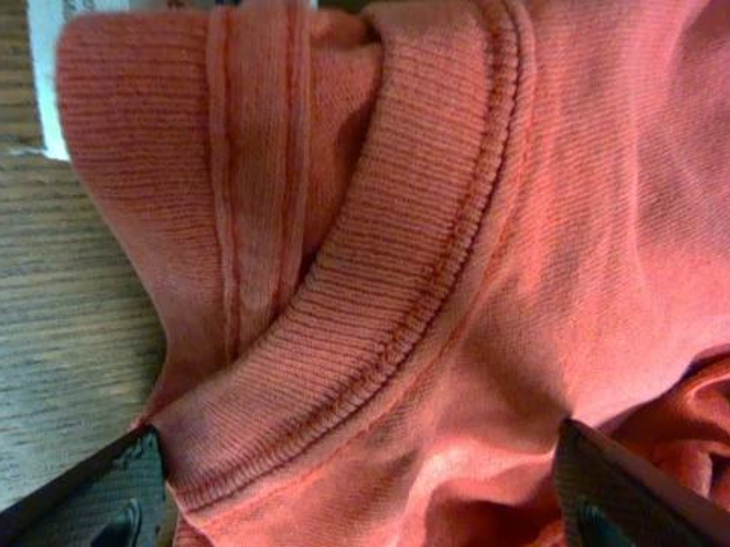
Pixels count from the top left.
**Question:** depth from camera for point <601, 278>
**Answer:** roughly 89 mm

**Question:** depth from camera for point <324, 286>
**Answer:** roughly 76 mm

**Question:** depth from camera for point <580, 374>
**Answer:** roughly 93 mm

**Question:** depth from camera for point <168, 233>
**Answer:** roughly 72 mm

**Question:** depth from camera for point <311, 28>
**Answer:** roughly 67 mm

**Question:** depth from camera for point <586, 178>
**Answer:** roughly 84 mm

